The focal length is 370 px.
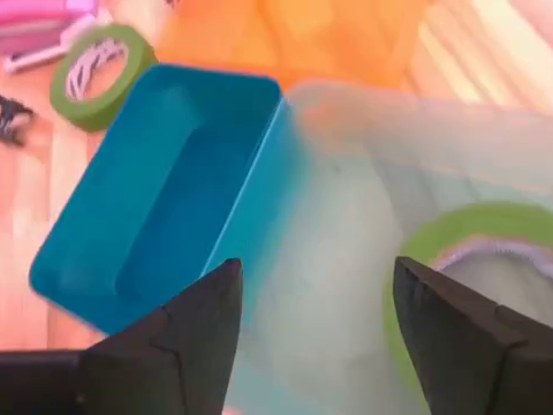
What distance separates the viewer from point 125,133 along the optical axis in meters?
0.286

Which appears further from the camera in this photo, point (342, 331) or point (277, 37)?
point (277, 37)

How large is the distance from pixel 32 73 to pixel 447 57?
48.0cm

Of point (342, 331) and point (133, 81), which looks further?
point (133, 81)

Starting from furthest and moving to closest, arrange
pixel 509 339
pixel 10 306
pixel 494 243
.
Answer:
pixel 10 306 > pixel 494 243 > pixel 509 339

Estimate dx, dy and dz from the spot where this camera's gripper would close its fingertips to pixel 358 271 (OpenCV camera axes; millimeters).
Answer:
(41, 23, 137)

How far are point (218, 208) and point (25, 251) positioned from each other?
8.07 inches

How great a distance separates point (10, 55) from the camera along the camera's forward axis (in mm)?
467

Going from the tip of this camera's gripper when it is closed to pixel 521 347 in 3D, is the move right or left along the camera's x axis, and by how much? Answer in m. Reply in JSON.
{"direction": "right", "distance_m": 0.026}

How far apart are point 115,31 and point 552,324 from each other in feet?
1.497

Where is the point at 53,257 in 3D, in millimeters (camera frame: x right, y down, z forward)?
(-155, 35, 263)

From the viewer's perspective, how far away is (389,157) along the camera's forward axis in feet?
0.880

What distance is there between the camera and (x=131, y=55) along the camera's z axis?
37.8cm

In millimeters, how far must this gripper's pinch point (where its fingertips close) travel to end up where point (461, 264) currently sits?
155

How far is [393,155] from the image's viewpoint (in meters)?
0.268

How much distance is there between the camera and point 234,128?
321 millimetres

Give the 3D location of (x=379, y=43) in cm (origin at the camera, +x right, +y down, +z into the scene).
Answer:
(8.6, -13.6, 30.8)

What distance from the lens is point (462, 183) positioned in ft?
0.798

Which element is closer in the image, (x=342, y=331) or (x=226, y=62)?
(x=342, y=331)

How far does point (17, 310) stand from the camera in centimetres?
33.3

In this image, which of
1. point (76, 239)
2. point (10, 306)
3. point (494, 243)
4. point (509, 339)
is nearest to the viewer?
point (509, 339)

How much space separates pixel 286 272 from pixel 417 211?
0.098 m

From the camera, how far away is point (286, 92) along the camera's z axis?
0.250 m

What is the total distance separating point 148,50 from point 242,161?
175mm

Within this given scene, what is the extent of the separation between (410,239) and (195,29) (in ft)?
1.021

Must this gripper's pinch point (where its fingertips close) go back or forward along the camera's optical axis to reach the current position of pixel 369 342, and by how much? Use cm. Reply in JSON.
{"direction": "forward", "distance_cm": 11.8}

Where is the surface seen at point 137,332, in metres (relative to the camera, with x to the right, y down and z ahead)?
(-0.023, 0.021, 0.063)
